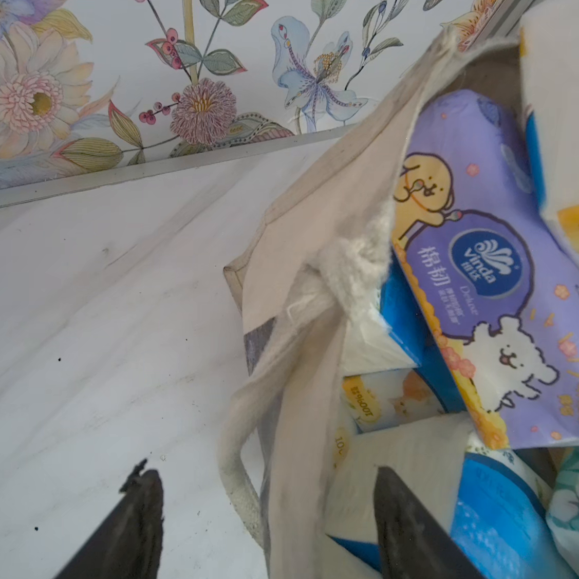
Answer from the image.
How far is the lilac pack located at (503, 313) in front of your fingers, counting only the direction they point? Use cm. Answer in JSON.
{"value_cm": 5.2}
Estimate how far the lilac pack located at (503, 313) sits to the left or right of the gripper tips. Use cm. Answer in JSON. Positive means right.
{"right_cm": 8.9}
